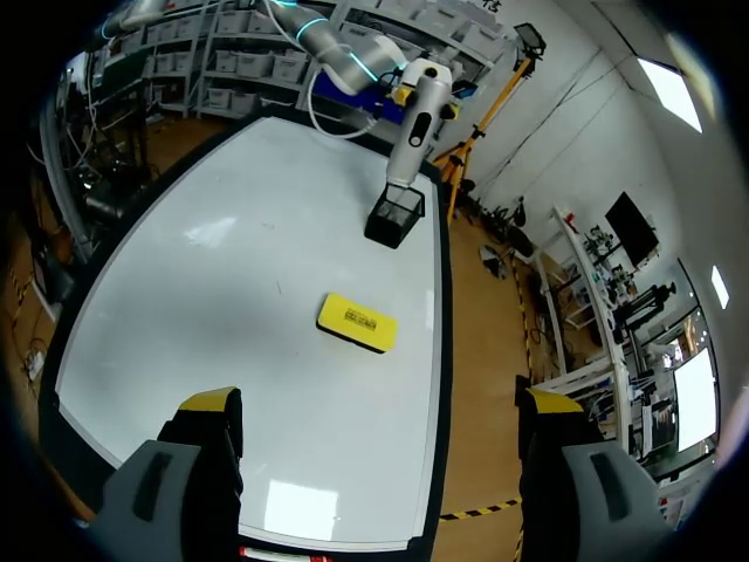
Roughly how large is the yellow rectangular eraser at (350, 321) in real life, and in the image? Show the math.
Actual size ~ 10.8 cm
Edge pixels: (322, 309), (394, 340)
Size in the image = sqrt((394 - 322)**2 + (340 - 309)**2) = 78 px
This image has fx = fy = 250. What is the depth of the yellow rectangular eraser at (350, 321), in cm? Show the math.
Depth = focal length * actual size / size in the image = 250 * 10.8 / 78 = 34.6 cm
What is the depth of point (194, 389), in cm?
21.5
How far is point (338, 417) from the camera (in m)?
0.278
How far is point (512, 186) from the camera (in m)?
2.315
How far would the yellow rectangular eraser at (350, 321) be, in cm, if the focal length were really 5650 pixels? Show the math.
Depth = focal length * actual size / size in the image = 5650 * 10.8 / 78 = 782.3 cm
